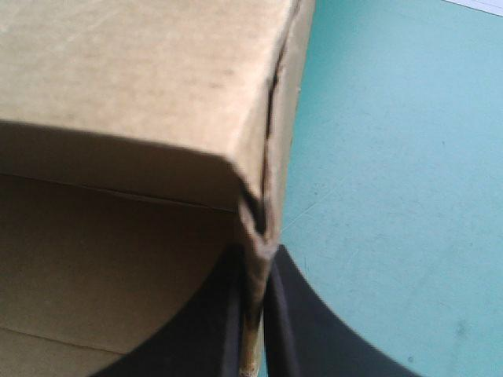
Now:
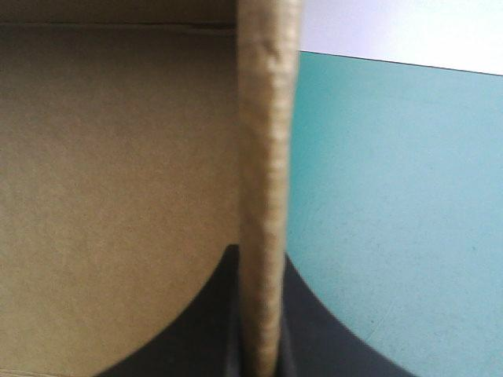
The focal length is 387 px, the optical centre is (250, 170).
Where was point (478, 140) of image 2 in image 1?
[455, 53]
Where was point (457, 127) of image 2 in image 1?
[435, 39]
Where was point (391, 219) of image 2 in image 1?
[355, 101]
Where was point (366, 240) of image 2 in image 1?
[323, 115]
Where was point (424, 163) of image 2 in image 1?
[398, 61]
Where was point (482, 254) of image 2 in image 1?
[449, 146]
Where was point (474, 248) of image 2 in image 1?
[441, 140]
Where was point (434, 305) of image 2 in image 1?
[390, 184]
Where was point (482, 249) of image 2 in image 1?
[450, 142]
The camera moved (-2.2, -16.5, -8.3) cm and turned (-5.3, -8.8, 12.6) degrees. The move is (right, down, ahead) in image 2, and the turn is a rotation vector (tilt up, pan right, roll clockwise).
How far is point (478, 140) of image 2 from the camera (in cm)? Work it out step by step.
In image 1: (455, 53)
Lens distortion: small
Corrected for the turn = (455, 53) rotated by (5.3, 8.8, -12.6) degrees = (508, -57)
Shift in y = -57 − 140 = -197 px
Pixels from centre = -57 − 170 = -227 px
Depth = (focal length × move down − pixels from centre × move ahead) / shift = (387 × (-16.5) − (-227) × (-8.3)) / (-197) = (-6385.5 − 1884.1) / (-197) = -8269.6 / (-197) = 42.0 cm
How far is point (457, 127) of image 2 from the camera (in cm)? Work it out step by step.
In image 1: (435, 39)
Lens distortion: small
Corrected for the turn = (435, 39) rotated by (5.3, 8.8, -12.6) degrees = (481, -66)
Shift in y = -66 − 127 = -193 px
Pixels from centre = -66 − 170 = -236 px
Depth = (focal length × move down − pixels from centre × move ahead) / shift = (387 × (-16.5) − (-236) × (-8.3)) / (-193) = (-6385.5 − 1958.8) / (-193) = -8344.3 / (-193) = 43.2 cm
